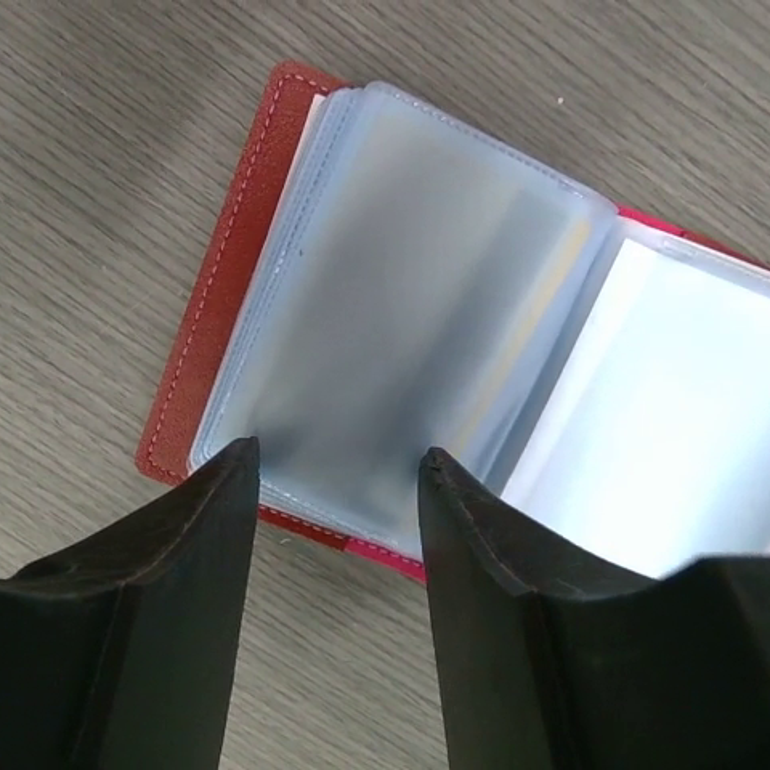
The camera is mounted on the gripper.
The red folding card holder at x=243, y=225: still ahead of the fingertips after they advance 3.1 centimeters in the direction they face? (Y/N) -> Y
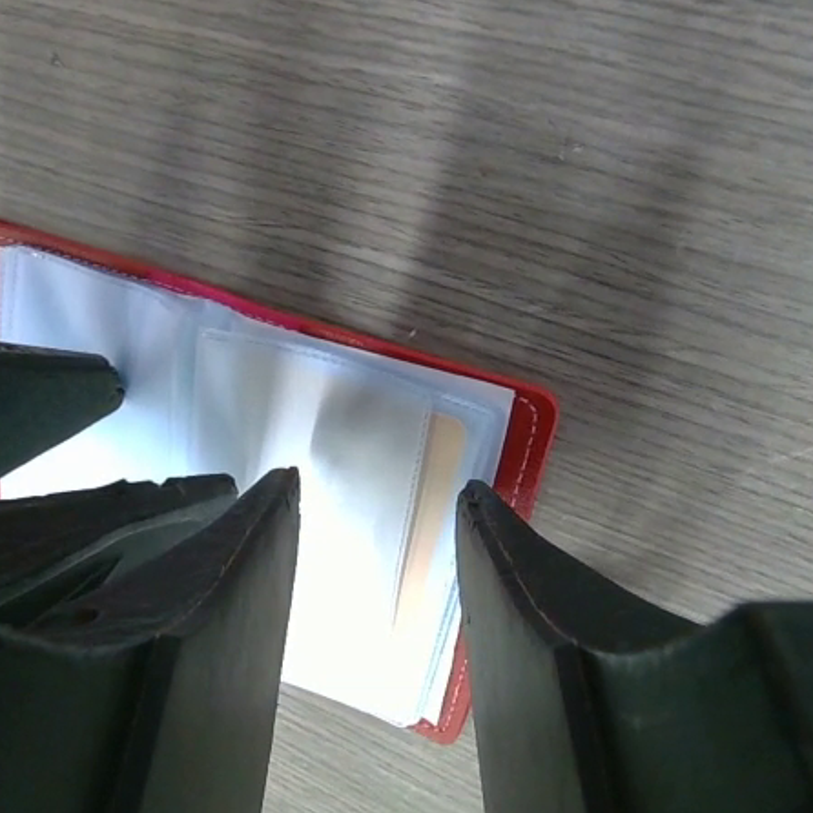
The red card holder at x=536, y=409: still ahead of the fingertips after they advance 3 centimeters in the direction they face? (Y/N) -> N
